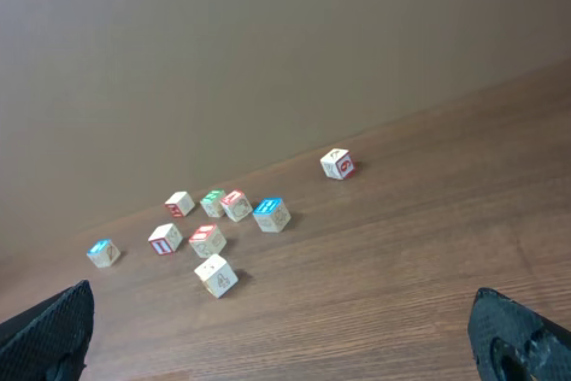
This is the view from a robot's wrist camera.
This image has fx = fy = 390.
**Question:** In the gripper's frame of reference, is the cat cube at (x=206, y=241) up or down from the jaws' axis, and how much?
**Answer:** 21.9 cm down

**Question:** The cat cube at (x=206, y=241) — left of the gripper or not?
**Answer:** yes

